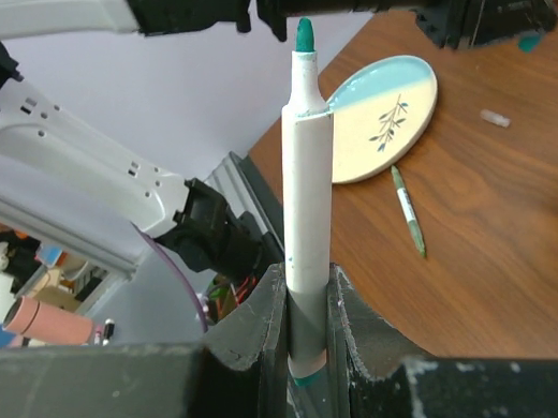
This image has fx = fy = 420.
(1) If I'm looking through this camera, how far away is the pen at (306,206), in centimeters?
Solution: It's roughly 10.9 cm from the lens.
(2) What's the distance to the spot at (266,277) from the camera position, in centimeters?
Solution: The depth is 13.2 cm.
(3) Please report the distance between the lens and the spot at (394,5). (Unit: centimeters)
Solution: 25.8 cm, roughly.
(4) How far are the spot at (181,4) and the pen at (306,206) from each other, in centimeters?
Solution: The distance is about 19.3 cm.
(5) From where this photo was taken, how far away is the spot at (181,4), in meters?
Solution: I'd say 0.249 m.
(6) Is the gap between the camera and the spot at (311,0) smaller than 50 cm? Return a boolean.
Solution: true
